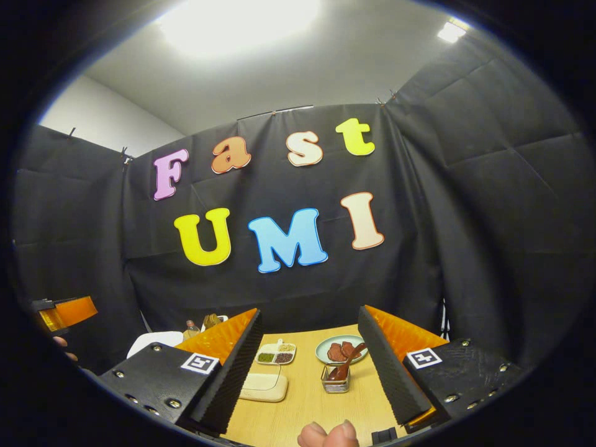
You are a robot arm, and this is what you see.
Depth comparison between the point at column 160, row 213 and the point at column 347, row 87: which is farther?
point at column 347, row 87
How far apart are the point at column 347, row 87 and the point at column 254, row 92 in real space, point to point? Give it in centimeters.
126.2
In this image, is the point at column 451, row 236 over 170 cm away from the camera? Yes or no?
no
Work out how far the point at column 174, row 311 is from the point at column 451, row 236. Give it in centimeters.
152.2
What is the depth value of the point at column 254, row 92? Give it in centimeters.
204.8
